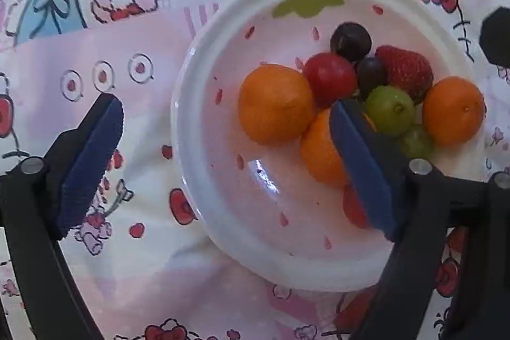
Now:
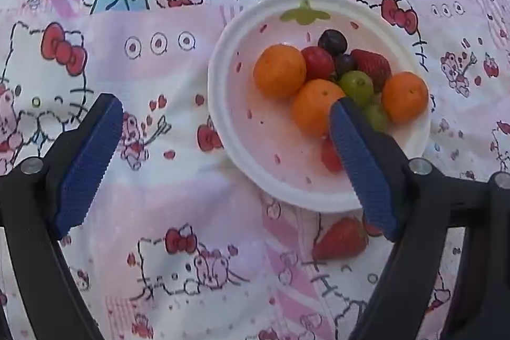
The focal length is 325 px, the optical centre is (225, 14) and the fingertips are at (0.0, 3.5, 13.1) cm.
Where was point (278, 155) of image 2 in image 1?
[285, 213]
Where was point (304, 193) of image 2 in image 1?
[321, 267]
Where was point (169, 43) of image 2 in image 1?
[117, 75]
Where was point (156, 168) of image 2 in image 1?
[120, 252]
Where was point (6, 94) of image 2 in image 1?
out of view
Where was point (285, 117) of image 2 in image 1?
[292, 161]
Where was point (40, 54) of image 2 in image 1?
out of view
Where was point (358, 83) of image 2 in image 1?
[394, 109]
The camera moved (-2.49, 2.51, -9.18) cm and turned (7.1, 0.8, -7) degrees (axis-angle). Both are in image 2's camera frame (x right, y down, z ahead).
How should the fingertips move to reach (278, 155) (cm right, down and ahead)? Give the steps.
Same point in image 1: (285, 213)
Lens distortion: too large to triangulate
Depth by eye ~ 23.3 cm
Right of the camera ~ 4.2 cm
Down from the camera ~ 10.9 cm
Offset = (right, down, depth) - fingertips = (4.2, 10.9, 23.3) - (0.0, 3.5, 13.1) = (4.2, 7.4, 10.2) cm
Between the fingers? no
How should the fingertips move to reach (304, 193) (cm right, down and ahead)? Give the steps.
Same point in image 1: (321, 267)
Lens distortion: too large to triangulate
Depth by eye ~ 20.0 cm
Right of the camera ~ 5.6 cm
Down from the camera ~ 12.7 cm
Offset = (right, down, depth) - fingertips = (5.6, 12.7, 20.0) - (0.0, 3.5, 13.1) = (5.6, 9.2, 6.9) cm
Between the fingers? no
